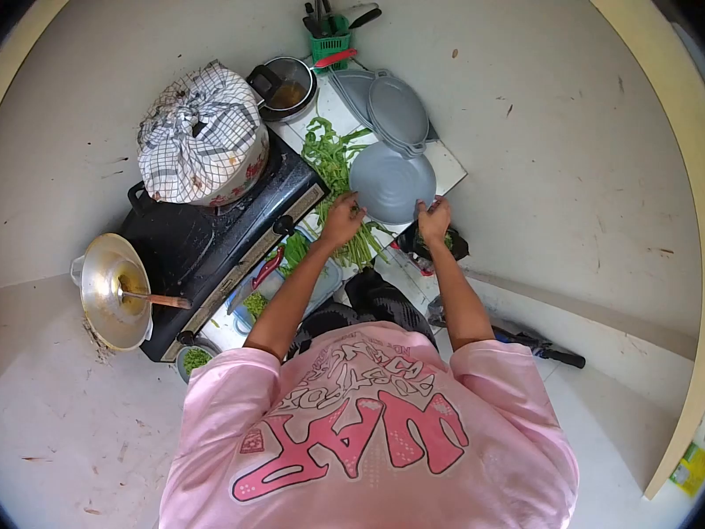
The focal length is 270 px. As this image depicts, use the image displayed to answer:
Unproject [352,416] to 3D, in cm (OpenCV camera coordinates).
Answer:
(0.0, 15.7, 25.0)

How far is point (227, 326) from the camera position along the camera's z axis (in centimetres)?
72.9

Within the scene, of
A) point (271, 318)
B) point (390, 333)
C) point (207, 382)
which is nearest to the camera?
point (207, 382)

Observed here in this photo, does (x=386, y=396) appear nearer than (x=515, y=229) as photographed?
Yes

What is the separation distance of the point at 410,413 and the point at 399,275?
1326 mm

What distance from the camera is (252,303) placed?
69.7 centimetres

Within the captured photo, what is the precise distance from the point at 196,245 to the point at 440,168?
70.1 centimetres

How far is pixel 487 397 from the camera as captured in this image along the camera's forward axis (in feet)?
0.894

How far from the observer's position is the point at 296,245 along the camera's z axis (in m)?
0.689

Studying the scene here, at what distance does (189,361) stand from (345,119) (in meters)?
0.856

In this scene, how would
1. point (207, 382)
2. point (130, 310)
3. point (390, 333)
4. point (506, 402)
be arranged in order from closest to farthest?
1. point (506, 402)
2. point (207, 382)
3. point (390, 333)
4. point (130, 310)

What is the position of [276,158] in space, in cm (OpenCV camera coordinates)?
(-17.1, -24.3, 56.8)

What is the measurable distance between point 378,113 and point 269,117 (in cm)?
28.7

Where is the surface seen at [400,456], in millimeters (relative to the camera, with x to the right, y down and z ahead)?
(44, 170, 195)

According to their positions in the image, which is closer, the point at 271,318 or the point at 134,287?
the point at 271,318

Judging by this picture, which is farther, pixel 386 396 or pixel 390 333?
pixel 390 333

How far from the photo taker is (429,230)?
59.6cm

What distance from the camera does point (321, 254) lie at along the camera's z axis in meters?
0.517

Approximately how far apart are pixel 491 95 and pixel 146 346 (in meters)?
1.072

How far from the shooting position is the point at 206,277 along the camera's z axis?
59.5 centimetres

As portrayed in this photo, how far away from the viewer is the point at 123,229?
0.561 m

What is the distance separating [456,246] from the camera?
3.676 ft

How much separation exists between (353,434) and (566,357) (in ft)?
3.091
